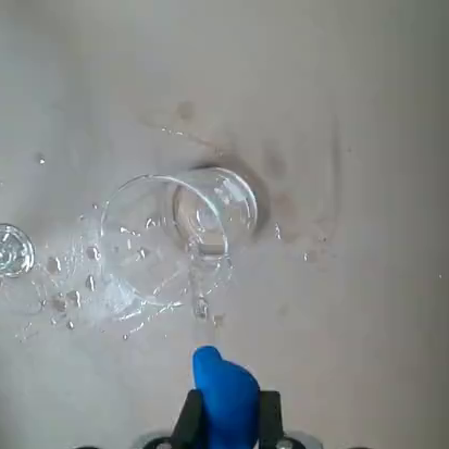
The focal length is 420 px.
whats the distance gripper tips -> the pipette at (227, 413)
(in centimeters) Number only.
Answer: 2.0
